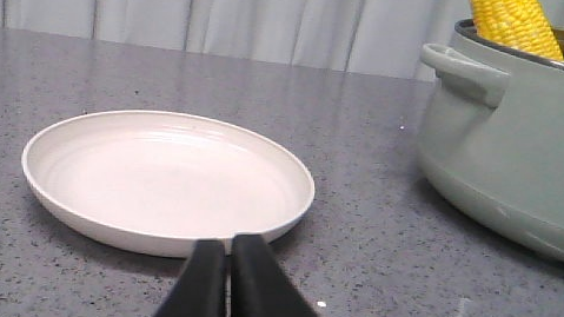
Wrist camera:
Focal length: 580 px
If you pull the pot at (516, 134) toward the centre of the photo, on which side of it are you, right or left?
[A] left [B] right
[A] left
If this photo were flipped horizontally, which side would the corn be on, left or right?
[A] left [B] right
[A] left
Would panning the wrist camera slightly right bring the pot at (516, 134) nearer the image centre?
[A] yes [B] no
[A] yes
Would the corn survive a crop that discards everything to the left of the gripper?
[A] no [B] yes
[B] yes
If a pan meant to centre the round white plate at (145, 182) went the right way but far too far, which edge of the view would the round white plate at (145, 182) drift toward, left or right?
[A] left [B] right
[B] right
